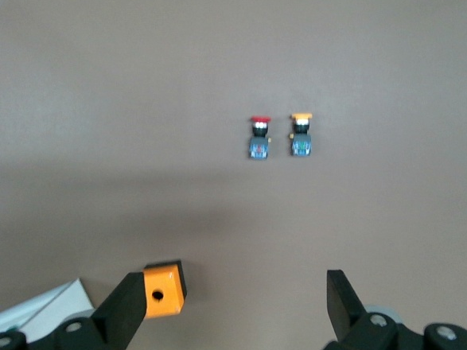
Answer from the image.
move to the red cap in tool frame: right: 1.7 centimetres; up: 9.6 centimetres; forward: 41.7 centimetres
